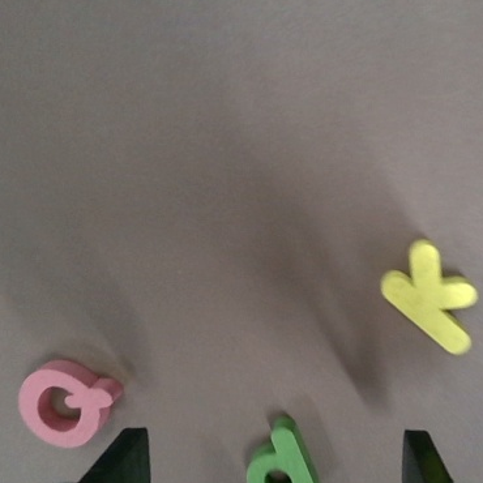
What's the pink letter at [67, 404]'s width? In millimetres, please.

Approximately 33 mm.

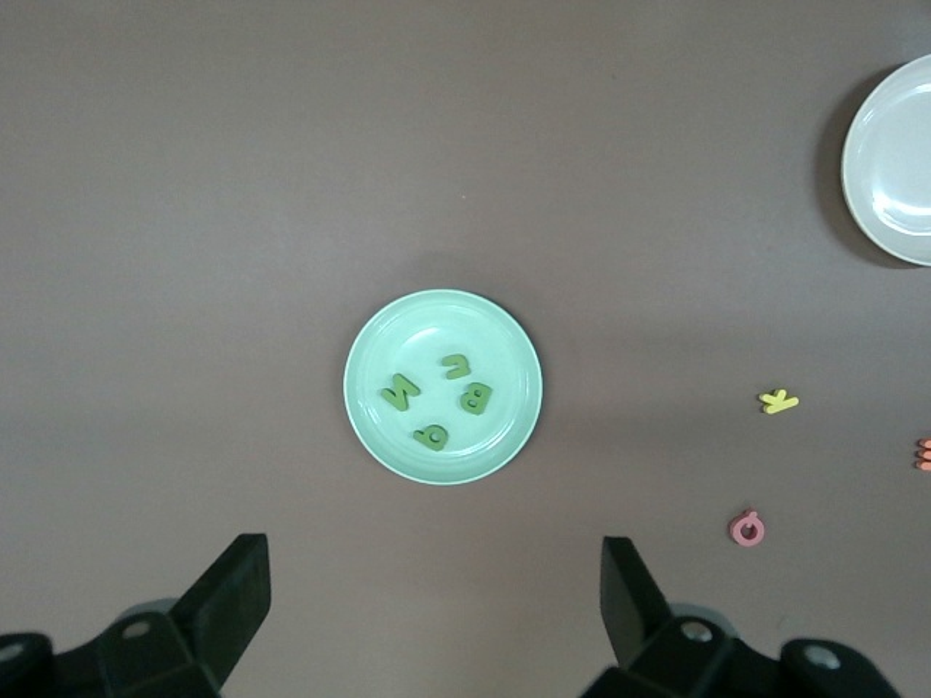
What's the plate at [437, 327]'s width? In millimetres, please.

Approximately 203 mm.

